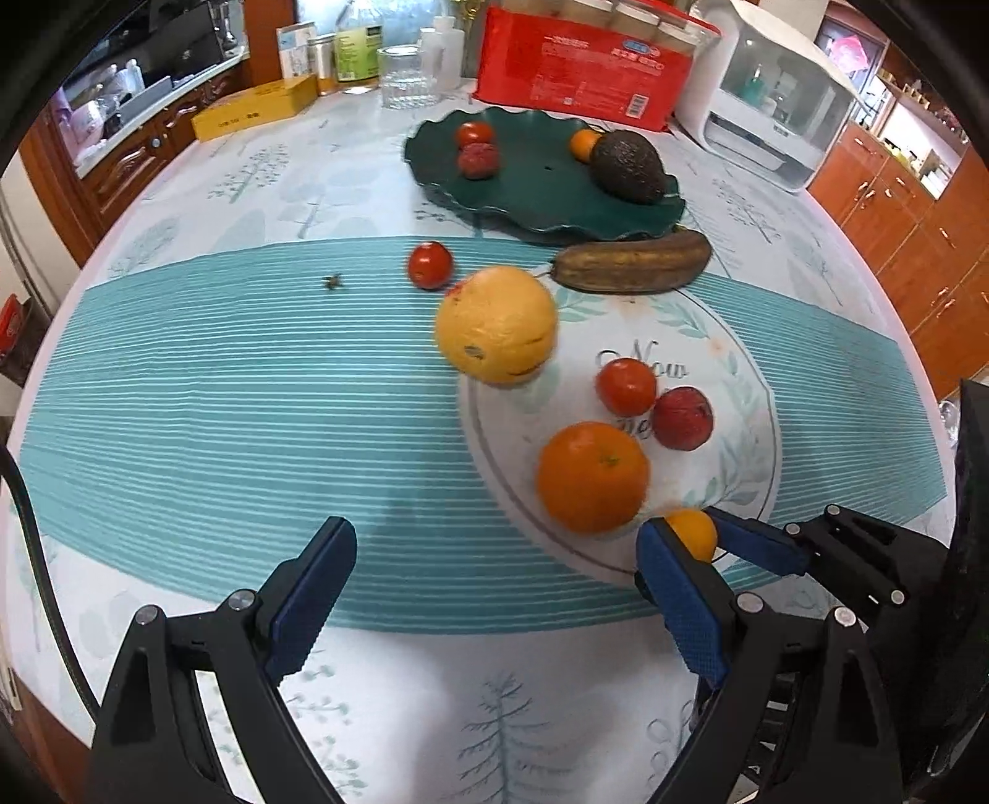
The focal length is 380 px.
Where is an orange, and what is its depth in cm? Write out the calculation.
Location: (592, 475)
Endpoints: (579, 533), (605, 423)
Size in pixels = sqrt((605 - 579)^2 + (533 - 423)^2) = 113 px
Physical size: about 4.4 cm
Distance from the camera = focal length * physical size / size in pixels = 380 * 4.4 / 113 = 14.8 cm
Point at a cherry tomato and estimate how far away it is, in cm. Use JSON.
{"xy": [471, 132], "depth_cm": 26.5}
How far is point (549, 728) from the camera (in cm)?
11.9
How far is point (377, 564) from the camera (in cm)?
14.4
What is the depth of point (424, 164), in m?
0.24
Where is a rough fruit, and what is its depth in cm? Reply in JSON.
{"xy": [681, 414], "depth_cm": 16.4}
